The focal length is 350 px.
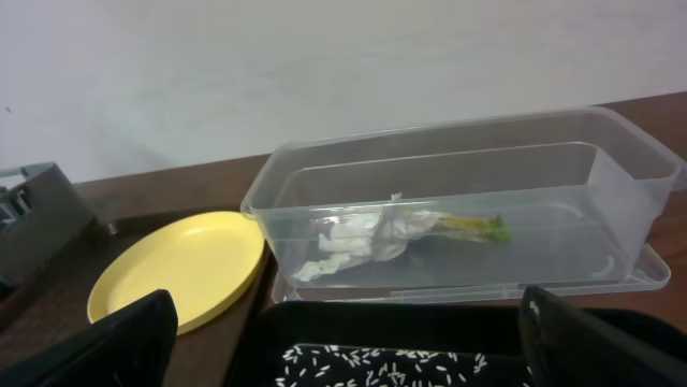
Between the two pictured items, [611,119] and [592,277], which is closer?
[592,277]

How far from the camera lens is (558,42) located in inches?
19.88

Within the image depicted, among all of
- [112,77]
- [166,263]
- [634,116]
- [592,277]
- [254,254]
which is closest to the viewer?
[592,277]

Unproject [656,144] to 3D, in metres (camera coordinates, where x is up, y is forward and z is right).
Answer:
(0.035, 0.253, 0.232)

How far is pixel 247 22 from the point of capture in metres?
0.53

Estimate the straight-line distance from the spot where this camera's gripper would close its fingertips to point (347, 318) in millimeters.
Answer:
183

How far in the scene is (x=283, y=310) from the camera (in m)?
0.27

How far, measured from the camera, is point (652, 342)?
0.678 ft

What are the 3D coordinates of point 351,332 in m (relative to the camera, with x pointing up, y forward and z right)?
(-0.109, 0.270, 0.009)

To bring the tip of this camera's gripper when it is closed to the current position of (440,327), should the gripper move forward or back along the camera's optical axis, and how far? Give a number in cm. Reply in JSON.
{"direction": "forward", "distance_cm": 15.6}

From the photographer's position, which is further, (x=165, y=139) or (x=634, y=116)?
(x=165, y=139)

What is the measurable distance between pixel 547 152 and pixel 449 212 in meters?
0.15

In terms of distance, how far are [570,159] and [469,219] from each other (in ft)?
0.51

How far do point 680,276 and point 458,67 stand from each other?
0.38 meters

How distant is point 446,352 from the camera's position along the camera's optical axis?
9.99 inches

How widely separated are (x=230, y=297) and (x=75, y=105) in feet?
1.80

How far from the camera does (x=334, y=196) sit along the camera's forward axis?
39.3 cm

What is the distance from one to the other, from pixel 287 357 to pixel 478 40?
1.621 feet

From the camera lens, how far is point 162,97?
60.6 centimetres

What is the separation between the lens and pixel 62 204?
1.682 feet

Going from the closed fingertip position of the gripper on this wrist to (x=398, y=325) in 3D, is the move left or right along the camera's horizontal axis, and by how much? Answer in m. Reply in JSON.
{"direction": "right", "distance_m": 0.044}

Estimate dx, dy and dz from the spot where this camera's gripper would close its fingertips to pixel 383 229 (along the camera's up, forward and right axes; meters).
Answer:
(0.005, 0.185, 0.035)

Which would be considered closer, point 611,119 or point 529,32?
point 611,119

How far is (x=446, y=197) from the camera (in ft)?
0.84

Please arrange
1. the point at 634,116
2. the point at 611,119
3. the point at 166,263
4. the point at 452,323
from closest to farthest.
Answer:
1. the point at 452,323
2. the point at 611,119
3. the point at 166,263
4. the point at 634,116

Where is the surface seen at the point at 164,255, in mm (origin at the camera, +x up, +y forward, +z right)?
(-77, 419, -212)

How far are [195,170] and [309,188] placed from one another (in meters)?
0.35
